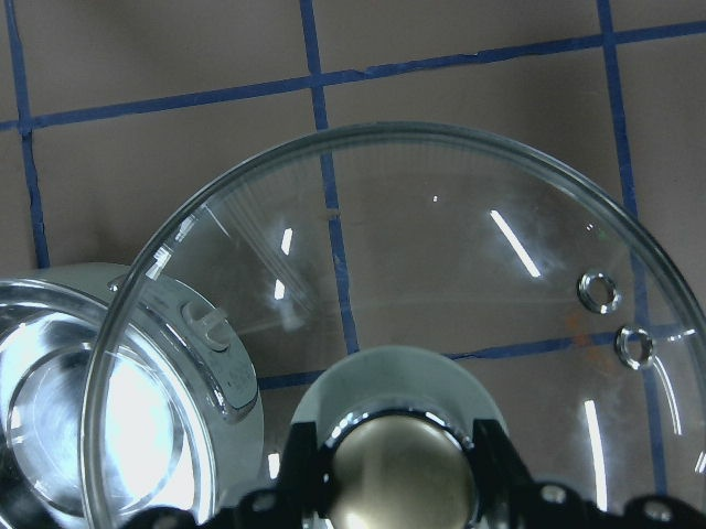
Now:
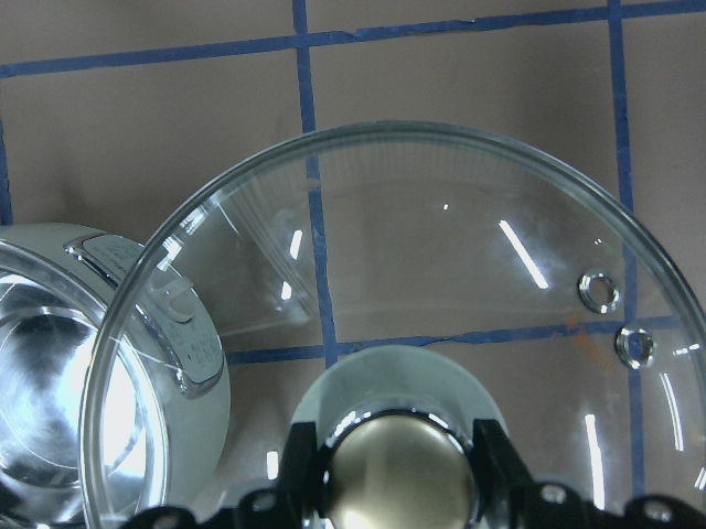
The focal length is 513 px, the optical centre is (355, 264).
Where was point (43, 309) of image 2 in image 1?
[84, 345]
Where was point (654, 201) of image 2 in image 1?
[658, 213]
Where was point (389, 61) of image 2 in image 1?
[399, 95]
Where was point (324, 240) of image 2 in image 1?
[346, 266]
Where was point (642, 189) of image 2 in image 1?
[646, 202]
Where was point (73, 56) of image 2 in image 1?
[102, 105]
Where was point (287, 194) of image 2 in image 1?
[309, 225]
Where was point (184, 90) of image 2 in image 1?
[207, 132]
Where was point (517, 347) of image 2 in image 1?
[536, 360]
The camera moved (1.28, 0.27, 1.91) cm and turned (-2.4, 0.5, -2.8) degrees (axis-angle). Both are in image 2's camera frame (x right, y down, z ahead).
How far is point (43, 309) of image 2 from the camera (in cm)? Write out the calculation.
In image 1: (84, 345)
Lens distortion: small
With the camera's turn undone = (84, 345) rotated by (2.4, -0.5, 2.8) degrees = (77, 310)
Shift in x = 77 - 43 = 34 px
Pixels from centre = 77 - 355 = -278 px
Depth = (focal length · move right - pixels from centre · move ahead) / shift = (513 · 1.28 - (-278) · 1.91) / 34 = (656.64 - (-530.98)) / 34 = 1187.62 / 34 = 34.9 cm
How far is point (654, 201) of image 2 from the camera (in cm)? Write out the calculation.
In image 1: (658, 213)
Lens distortion: small
With the camera's turn undone = (658, 213) rotated by (2.4, -0.5, 2.8) degrees = (656, 206)
Shift in y = 206 - 201 = 5 px, too small to triangulate
Estimated depth ≈ 39.3 cm
